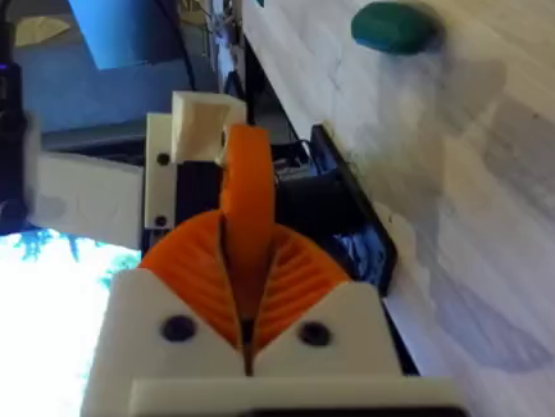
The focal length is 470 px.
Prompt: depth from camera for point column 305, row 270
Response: 16.5cm

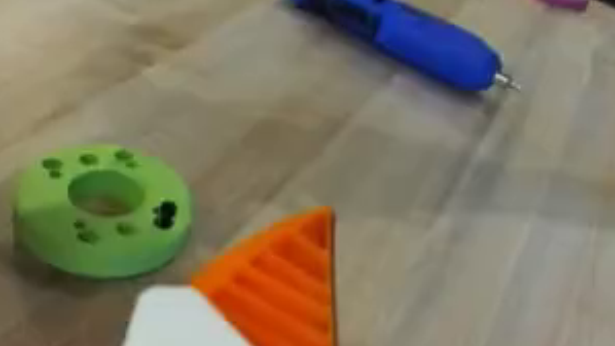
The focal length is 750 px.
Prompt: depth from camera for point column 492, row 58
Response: 60.4cm

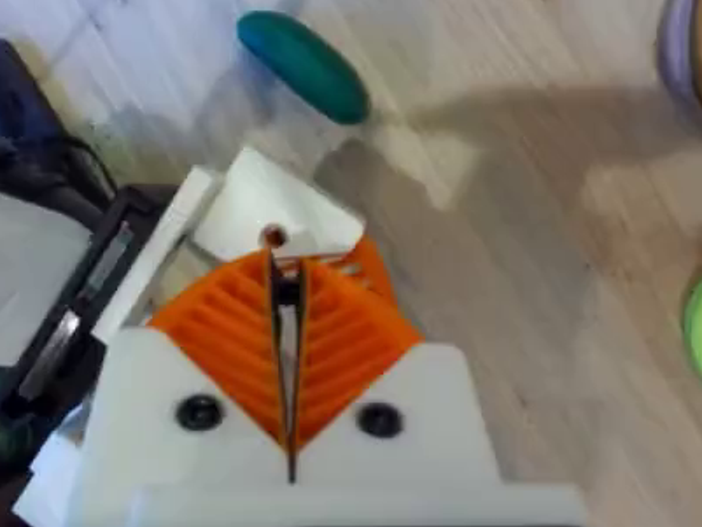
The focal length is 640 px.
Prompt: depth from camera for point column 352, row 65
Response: 37.9cm

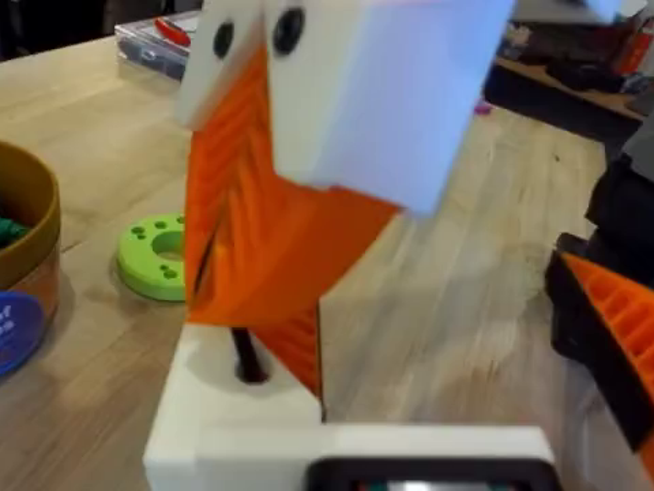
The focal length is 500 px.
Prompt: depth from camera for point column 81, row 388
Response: 29.8cm

